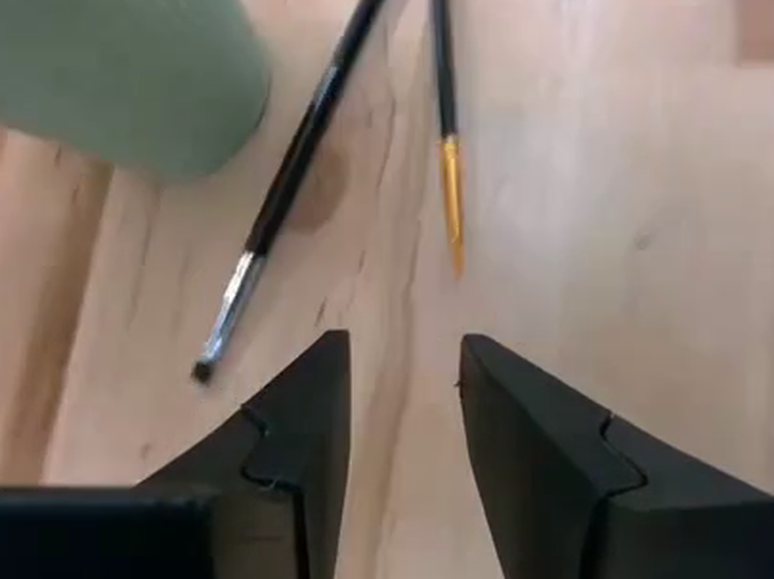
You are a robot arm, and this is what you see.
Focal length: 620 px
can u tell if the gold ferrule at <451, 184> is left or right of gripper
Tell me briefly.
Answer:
right
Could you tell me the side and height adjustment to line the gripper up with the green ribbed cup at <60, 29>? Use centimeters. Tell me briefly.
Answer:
5.9 centimetres left and 5.7 centimetres up, then it's aligned.
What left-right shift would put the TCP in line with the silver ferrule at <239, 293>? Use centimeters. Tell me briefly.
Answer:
4.0 centimetres left or so.
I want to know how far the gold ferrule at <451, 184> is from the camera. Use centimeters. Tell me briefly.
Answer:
I'd say 16.0 centimetres.
